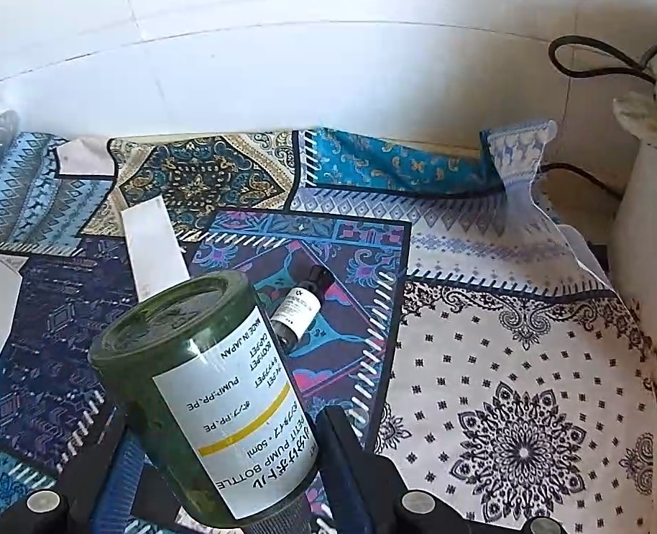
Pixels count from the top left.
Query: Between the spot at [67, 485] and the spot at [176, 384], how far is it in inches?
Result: 1.2 in.
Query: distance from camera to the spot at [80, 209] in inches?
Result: 18.8 in.
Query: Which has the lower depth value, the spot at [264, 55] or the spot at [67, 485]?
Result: The spot at [67, 485].
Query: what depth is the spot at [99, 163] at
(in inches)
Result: 19.6 in.
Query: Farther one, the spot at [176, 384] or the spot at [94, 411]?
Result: The spot at [94, 411].
